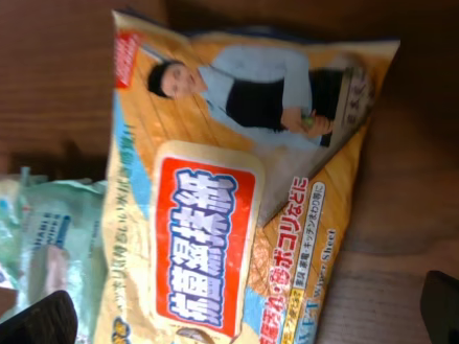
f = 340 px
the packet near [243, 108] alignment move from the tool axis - 0 cm right, 4 cm up
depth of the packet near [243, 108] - 14 cm
